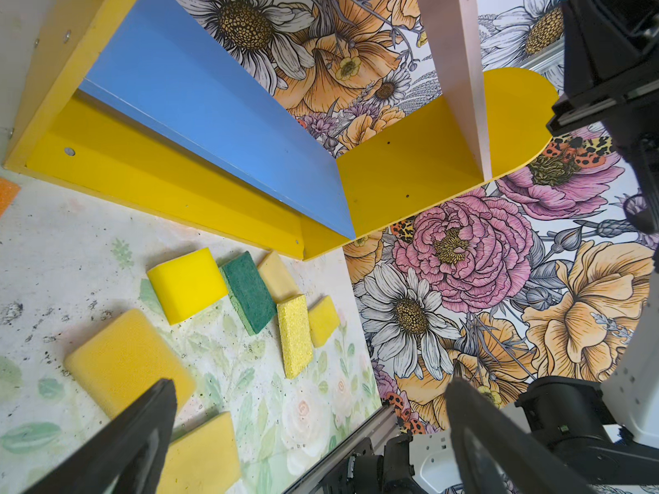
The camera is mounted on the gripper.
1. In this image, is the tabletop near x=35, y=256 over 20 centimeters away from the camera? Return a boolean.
True
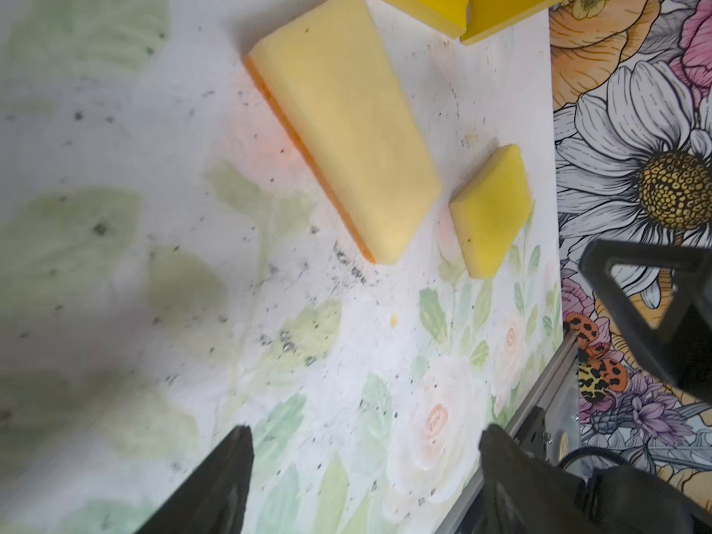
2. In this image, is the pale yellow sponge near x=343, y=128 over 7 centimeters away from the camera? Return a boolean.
True
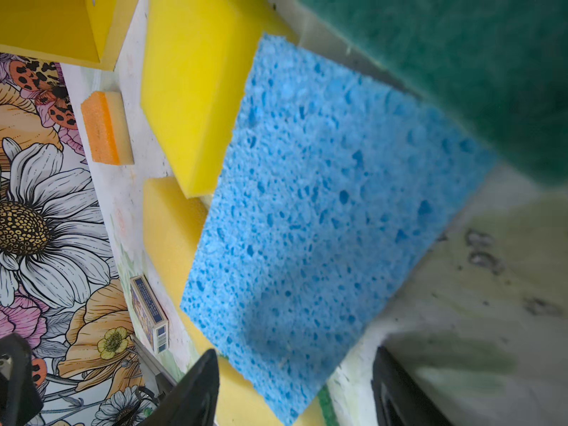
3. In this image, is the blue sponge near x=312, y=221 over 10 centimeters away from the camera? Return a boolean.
False
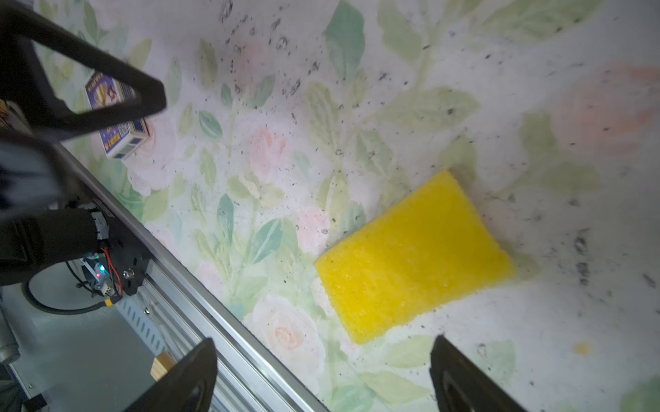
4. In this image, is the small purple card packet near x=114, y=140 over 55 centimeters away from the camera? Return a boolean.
False
